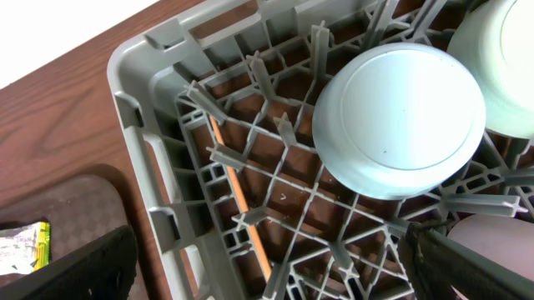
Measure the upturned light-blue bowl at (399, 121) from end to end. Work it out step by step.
Real size ≈ 9.8 cm
Opposite edges: (348, 64), (448, 177)
Apparent size = √((448 - 348)² + (177 - 64)²) = 151 px
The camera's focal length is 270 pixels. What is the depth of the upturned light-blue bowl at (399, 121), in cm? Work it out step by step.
Depth = focal length × real size / apparent size = 270 × 9.8 / 151 = 17.5 cm
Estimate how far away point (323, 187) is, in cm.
26.3
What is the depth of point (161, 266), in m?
0.281
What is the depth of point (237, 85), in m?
0.296
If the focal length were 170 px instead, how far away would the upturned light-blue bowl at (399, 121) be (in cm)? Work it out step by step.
Depth = focal length × real size / apparent size = 170 × 9.8 / 151 = 11.0 cm
